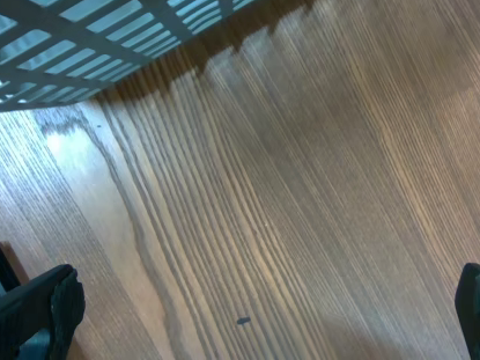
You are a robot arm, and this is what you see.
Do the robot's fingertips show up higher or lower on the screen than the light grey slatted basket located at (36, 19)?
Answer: lower
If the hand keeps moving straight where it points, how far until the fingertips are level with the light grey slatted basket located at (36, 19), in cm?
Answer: roughly 7.3 cm
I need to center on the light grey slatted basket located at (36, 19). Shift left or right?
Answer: left
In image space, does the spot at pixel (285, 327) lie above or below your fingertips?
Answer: below
